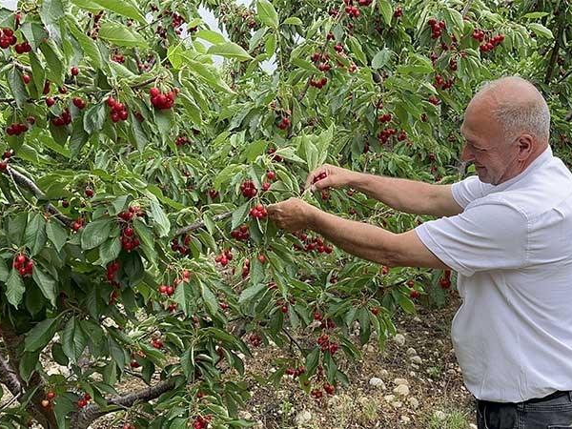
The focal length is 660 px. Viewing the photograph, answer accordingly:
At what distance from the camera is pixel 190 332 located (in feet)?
9.19

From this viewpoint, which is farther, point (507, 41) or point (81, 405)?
point (507, 41)

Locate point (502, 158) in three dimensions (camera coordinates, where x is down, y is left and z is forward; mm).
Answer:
(-186, -724, 2195)

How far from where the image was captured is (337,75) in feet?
9.35

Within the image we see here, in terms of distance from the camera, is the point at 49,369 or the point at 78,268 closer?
the point at 78,268

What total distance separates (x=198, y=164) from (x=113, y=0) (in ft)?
4.76

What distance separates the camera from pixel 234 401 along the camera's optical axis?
289cm

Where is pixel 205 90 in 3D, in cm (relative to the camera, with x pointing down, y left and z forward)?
(-54, 35, 286)

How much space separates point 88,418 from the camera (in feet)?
9.55

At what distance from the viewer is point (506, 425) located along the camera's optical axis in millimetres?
2264

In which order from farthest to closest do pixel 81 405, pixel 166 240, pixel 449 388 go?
pixel 449 388 > pixel 81 405 > pixel 166 240

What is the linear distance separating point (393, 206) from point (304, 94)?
1.96 ft

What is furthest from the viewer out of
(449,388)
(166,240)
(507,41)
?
(449,388)

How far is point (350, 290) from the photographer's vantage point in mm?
2773

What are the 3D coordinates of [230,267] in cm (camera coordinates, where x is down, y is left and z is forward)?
(34, 36, 426)

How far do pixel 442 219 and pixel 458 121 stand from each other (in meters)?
2.72

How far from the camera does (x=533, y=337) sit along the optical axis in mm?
2202

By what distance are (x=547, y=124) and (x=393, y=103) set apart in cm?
65

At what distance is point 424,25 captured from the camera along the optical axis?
111 inches

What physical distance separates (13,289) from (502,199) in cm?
144

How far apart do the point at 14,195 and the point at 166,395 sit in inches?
39.1

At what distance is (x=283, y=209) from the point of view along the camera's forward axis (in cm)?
208

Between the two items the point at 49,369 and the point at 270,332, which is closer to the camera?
the point at 270,332
